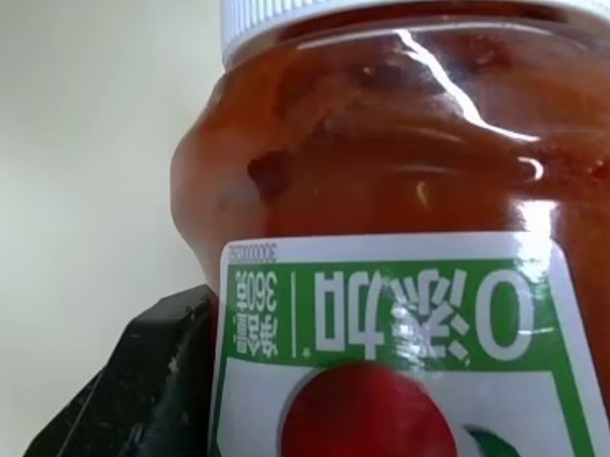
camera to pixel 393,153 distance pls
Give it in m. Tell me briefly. The depth is 0.061 m.
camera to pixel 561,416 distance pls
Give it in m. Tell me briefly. The depth is 0.057 m.
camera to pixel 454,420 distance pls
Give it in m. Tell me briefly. The depth is 0.059 m.
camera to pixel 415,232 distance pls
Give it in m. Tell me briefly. The depth is 0.060 m.
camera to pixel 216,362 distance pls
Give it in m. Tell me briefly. The depth is 0.074 m.
